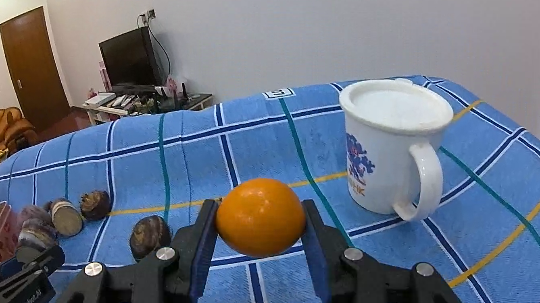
Depth comparison of the white mug and the orange at column 259, row 218: the farther is the white mug.
The orange at column 259, row 218 measures 35 millimetres across.
Seen from the camera, the blue checked cloth lies at a depth of 276 millimetres.
